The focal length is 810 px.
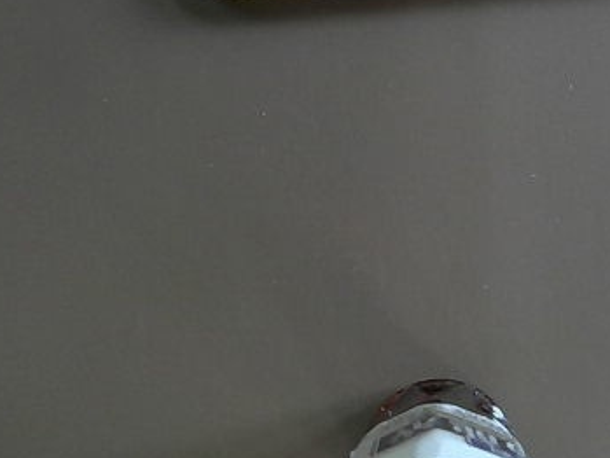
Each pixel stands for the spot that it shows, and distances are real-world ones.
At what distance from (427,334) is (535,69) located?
0.130m

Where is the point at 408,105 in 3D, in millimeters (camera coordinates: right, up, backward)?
(47, 57, -370)

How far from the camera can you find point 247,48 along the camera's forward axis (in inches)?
15.19

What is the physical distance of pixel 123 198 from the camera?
0.388 metres

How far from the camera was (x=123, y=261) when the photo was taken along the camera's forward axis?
38.5 centimetres

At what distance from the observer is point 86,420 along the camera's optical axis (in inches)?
14.96

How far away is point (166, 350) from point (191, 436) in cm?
4.0

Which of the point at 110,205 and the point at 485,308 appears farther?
the point at 110,205

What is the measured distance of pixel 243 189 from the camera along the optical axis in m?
0.379

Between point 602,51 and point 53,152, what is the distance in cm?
26.0

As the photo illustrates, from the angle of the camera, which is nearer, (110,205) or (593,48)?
(593,48)

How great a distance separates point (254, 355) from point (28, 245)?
0.121 meters

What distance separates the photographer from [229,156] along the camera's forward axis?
0.382 m

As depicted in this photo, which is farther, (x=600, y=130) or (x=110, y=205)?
(x=110, y=205)

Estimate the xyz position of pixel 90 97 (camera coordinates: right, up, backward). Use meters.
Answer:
(-0.102, 0.063, -0.396)

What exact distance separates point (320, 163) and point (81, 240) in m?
0.119

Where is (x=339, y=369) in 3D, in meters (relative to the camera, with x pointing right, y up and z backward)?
(0.016, -0.063, -0.362)

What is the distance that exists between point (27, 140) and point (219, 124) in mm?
94

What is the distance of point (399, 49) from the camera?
1.225 feet

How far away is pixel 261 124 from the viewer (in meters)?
0.381

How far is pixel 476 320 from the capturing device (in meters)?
0.354
